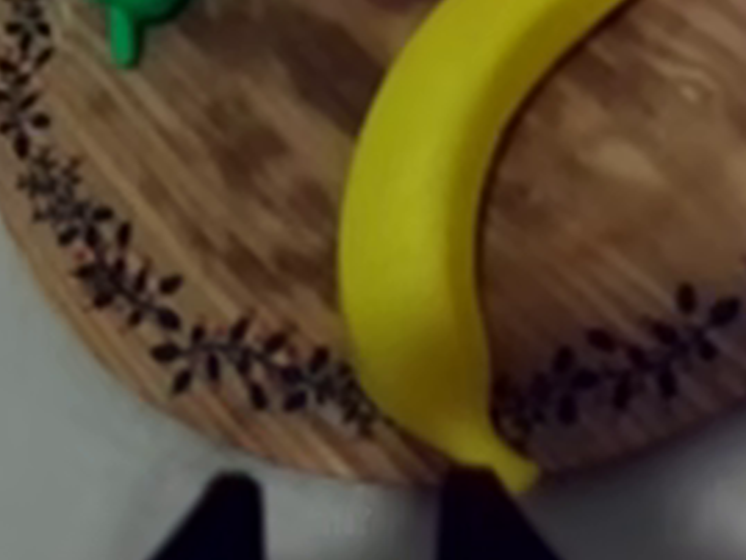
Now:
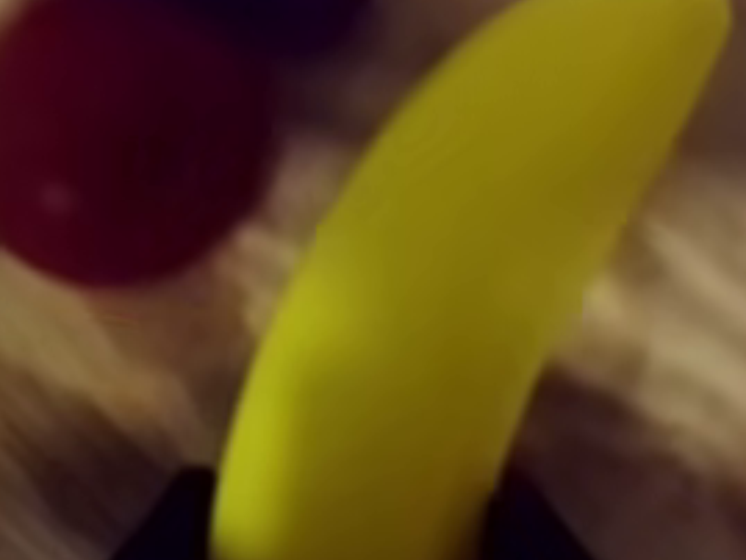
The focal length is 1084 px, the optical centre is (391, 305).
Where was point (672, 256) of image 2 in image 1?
out of view
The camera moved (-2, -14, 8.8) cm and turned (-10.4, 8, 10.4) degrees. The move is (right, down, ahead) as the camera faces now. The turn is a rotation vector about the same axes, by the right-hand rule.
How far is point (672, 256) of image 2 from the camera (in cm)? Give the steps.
Match in image 1: out of view, so can't triangulate
Estimated depth: about 16.7 cm
